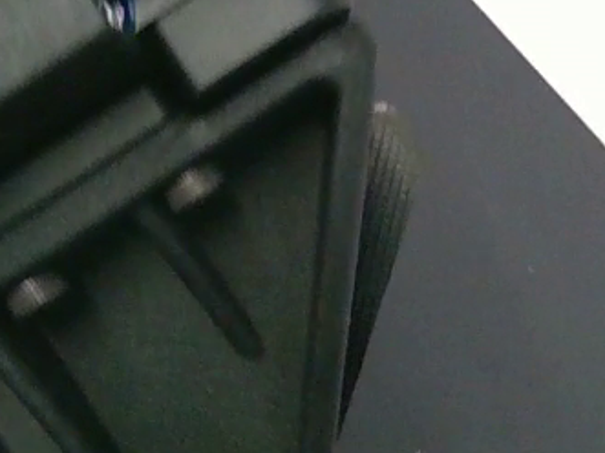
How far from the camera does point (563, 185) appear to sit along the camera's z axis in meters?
0.639

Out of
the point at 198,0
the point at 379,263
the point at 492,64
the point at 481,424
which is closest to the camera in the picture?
the point at 198,0

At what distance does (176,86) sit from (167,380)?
33 millimetres

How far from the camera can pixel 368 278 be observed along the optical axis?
0.121m

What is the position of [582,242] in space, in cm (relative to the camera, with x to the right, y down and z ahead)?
(21.2, 1.1, 60.5)

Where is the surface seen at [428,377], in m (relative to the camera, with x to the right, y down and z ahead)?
(0.073, 0.087, 0.473)

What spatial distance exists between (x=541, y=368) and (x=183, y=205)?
0.471 metres

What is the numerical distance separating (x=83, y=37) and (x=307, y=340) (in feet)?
0.139

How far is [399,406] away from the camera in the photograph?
45.3 cm

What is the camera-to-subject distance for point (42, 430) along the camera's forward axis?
0.087 meters

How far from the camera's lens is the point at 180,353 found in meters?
0.089

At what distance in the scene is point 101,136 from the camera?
77 mm

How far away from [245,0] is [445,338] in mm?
440

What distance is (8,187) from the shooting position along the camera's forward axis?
0.254 feet

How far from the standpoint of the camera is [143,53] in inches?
2.96

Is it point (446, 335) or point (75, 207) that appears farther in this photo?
point (446, 335)

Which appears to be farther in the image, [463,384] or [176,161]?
[463,384]

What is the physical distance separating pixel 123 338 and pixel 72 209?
1.7 centimetres

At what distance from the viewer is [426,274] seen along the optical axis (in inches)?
20.53

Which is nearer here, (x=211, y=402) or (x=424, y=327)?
(x=211, y=402)

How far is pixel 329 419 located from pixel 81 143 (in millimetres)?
42

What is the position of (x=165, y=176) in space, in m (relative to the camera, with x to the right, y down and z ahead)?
(-0.014, -0.005, 0.079)

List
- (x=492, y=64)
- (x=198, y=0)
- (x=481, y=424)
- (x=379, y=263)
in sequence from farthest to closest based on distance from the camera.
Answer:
1. (x=492, y=64)
2. (x=481, y=424)
3. (x=379, y=263)
4. (x=198, y=0)
